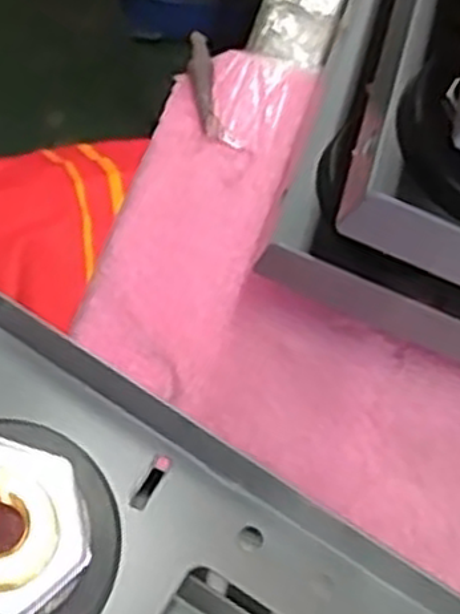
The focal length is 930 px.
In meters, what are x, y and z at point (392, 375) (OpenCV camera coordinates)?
(0.036, 0.015, 0.210)

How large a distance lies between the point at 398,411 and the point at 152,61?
3.456ft

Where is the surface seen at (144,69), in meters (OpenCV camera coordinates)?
(-0.112, -0.310, 1.205)

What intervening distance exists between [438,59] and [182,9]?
1.006 m

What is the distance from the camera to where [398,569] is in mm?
162

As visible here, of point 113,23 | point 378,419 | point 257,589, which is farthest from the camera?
point 113,23

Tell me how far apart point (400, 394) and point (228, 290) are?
4.5cm

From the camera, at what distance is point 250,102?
0.779 ft

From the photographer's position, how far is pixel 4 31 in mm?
1235

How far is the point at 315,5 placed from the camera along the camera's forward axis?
26.2cm

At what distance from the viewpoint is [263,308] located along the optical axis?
0.215 metres

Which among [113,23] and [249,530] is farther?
[113,23]

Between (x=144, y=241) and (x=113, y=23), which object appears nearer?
(x=144, y=241)

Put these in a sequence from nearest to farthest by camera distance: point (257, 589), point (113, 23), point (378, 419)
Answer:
1. point (257, 589)
2. point (378, 419)
3. point (113, 23)

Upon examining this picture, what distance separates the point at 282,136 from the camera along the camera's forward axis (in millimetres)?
236

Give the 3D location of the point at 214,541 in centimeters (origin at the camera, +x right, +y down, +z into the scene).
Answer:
(-0.3, 4.0, 15.7)

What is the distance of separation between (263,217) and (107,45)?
104.2 centimetres

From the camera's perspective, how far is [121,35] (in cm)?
118.3

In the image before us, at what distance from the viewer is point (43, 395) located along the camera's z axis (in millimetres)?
162

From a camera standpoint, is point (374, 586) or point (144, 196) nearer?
point (374, 586)

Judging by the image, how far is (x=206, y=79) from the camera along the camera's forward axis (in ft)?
0.771

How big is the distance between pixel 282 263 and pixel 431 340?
0.036 m

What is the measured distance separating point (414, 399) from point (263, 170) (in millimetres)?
67
